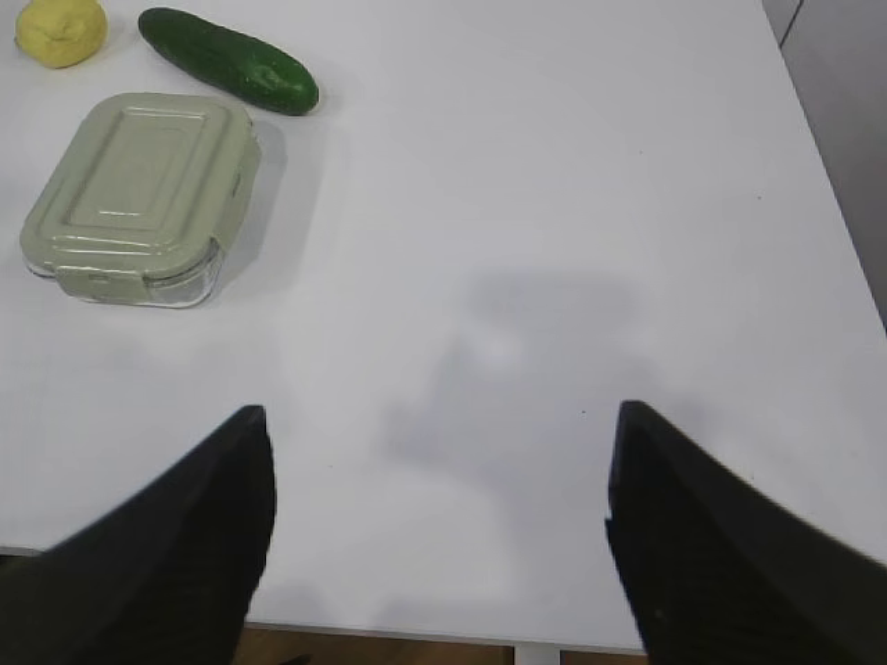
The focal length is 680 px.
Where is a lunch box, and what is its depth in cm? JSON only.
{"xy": [136, 194], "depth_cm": 38.0}
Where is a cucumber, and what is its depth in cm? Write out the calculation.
Pixel: (229, 58)
Edges: (215, 88), (240, 34)
Size in pixels = √((240 - 215)² + (88 - 34)²) = 60 px
Physical size ≈ 4.4 cm
Depth = focal length × physical size / size in pixels = 680 × 4.4 / 60 = 49.9 cm
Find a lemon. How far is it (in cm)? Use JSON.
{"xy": [63, 31], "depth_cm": 51.5}
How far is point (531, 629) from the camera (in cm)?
31.6
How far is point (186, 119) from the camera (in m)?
0.418
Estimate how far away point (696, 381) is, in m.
0.392
